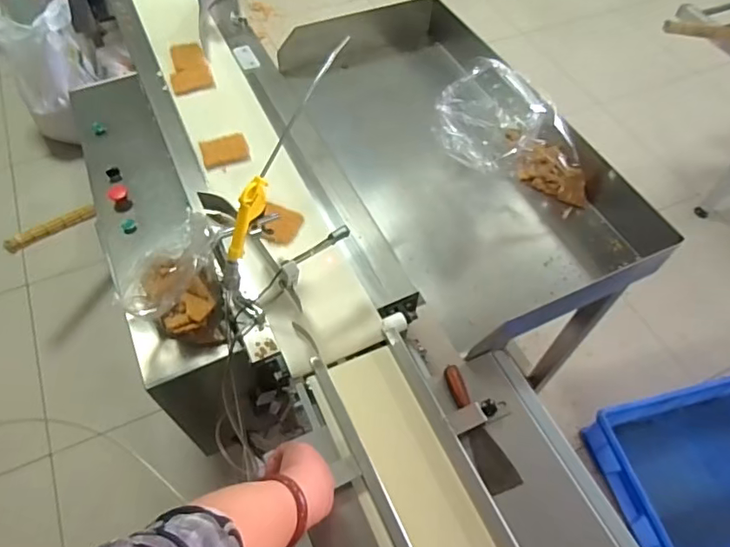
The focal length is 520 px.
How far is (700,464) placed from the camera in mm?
1444

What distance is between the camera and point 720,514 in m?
1.426

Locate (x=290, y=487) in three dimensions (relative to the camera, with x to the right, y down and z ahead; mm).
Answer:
(-72, 208, 507)

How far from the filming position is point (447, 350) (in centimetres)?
80.6

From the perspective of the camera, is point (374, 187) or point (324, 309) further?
point (374, 187)

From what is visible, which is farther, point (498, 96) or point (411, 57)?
point (411, 57)

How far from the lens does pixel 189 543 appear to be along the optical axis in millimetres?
333

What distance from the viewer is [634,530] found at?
126.6cm

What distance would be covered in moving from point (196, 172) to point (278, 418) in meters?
0.539

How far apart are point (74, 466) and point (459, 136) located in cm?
124.0

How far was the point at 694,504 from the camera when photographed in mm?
1427

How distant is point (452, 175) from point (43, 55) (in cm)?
146.5

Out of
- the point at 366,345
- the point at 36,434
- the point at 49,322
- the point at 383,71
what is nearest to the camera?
the point at 366,345

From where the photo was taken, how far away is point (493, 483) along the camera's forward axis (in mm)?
680

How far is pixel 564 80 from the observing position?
260.1 cm

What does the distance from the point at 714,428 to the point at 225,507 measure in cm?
152.2

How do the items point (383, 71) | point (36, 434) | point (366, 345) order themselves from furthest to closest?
point (36, 434) > point (383, 71) > point (366, 345)

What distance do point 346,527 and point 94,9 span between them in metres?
2.083

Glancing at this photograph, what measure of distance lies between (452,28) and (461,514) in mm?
1046

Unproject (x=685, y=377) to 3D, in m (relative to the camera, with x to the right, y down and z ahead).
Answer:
(0.998, 0.324, 1.625)

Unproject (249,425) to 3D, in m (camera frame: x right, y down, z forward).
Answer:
(-0.241, 0.318, 1.093)

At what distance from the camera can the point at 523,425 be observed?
0.737 meters
